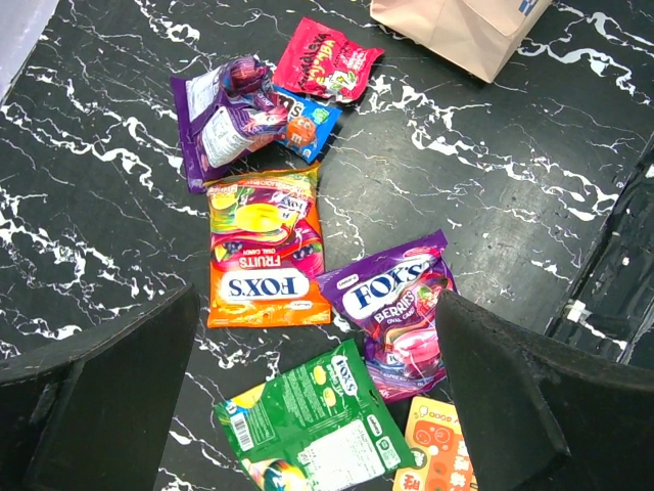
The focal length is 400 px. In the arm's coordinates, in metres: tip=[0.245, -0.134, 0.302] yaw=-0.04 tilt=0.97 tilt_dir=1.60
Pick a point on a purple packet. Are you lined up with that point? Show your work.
Purple packet: at (386, 292)
Where the gripper would land, going straight down: (345, 291)
Error right in the image ≈ 0.039 m
Error up in the image ≈ 0.000 m
Image right, in the arm's axes = (cos(yaw), sin(yaw)) = (cos(-0.04), sin(-0.04)) = (0.999, -0.040)
Image up, in the arm's axes = (-sin(yaw), cos(yaw)) = (0.040, 0.999)
Move = error right × image right + error up × image up = 0.039 × (0.999, -0.040) + 0.000 × (0.040, 0.999) = (0.039, -0.002) m
Goal = tip + move = (0.245, -0.134) + (0.039, -0.002) = (0.284, -0.136) m
Length of the move = √(0.039² + (-0.002)²) = 0.039 m
Lined up (within 0.02 m)? 0.039 ≥ 0.02, so no
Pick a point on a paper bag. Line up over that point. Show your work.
Paper bag: at (477, 35)
Where the gripper would land, going straight down: (345, 291)
Error right in the image ≈ 0.126 m
Error up in the image ≈ 0.237 m
Image right, in the arm's axes = (cos(yaw), sin(yaw)) = (cos(-0.04), sin(-0.04)) = (0.999, -0.040)
Image up, in the arm's axes = (-sin(yaw), cos(yaw)) = (0.040, 0.999)
Move = error right × image right + error up × image up = 0.126 × (0.999, -0.040) + 0.237 × (0.040, 0.999) = (0.135, 0.232) m
Goal = tip + move = (0.245, -0.134) + (0.135, 0.232) = (0.380, 0.098) m
Length of the move = √(0.135² + 0.232²) = 0.268 m
Lined up before moving (within 0.02 m)? 0.268 ≥ 0.02, so no
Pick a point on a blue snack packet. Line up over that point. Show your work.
Blue snack packet: at (312, 122)
Where the gripper would land, going straight down: (345, 291)
Error right in the image ≈ -0.035 m
Error up in the image ≈ 0.179 m
Image right, in the arm's axes = (cos(yaw), sin(yaw)) = (cos(-0.04), sin(-0.04)) = (0.999, -0.040)
Image up, in the arm's axes = (-sin(yaw), cos(yaw)) = (0.040, 0.999)
Move = error right × image right + error up × image up = -0.035 × (0.999, -0.040) + 0.179 × (0.040, 0.999) = (-0.028, 0.180) m
Goal = tip + move = (0.245, -0.134) + (-0.028, 0.180) = (0.217, 0.046) m
Length of the move = √((-0.028)² + 0.180²) = 0.182 m
Lined up before moving (within 0.02 m)? 0.182 ≥ 0.02, so no
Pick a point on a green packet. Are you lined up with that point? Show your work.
Green packet: at (314, 429)
Where the gripper would land, going straight down: (345, 291)
Error right in the image ≈ -0.033 m
Error up in the image ≈ -0.140 m
Image right, in the arm's axes = (cos(yaw), sin(yaw)) = (cos(-0.04), sin(-0.04)) = (0.999, -0.040)
Image up, in the arm's axes = (-sin(yaw), cos(yaw)) = (0.040, 0.999)
Move = error right × image right + error up × image up = -0.033 × (0.999, -0.040) + (-0.140) × (0.040, 0.999) = (-0.039, -0.139) m
Goal = tip + move = (0.245, -0.134) + (-0.039, -0.139) = (0.206, -0.273) m
Length of the move = √((-0.039)² + (-0.139)²) = 0.144 m
Lined up (within 0.02 m)? 0.144 ≥ 0.02, so no
